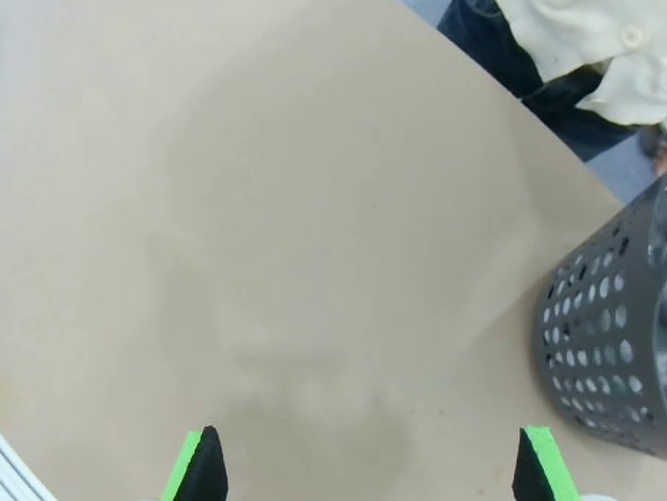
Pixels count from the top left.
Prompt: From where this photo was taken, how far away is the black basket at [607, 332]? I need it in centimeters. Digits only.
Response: 30.7

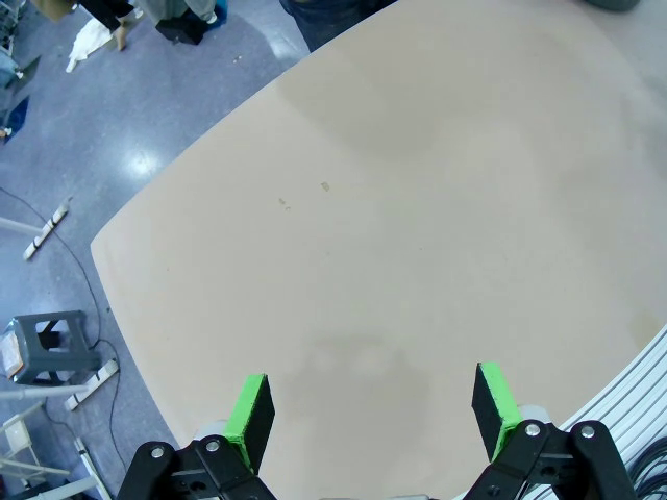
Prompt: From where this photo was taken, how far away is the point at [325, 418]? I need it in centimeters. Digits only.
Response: 41.0

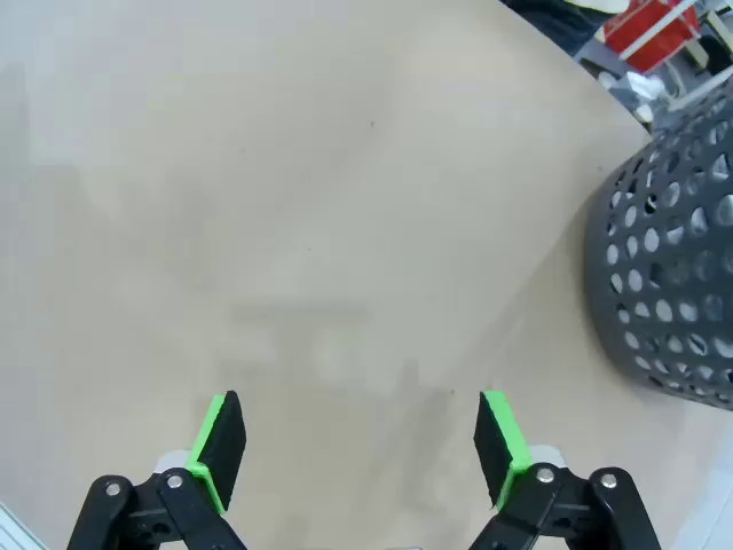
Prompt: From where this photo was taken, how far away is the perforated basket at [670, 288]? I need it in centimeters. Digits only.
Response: 19.1

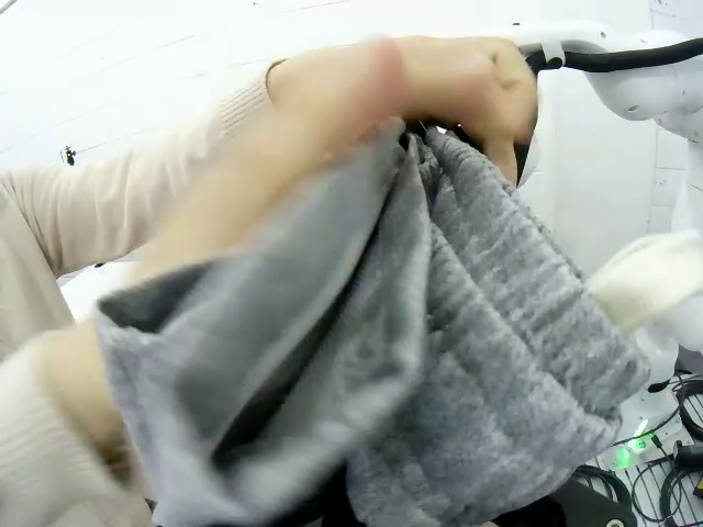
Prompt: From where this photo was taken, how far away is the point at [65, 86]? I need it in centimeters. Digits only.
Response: 155.8

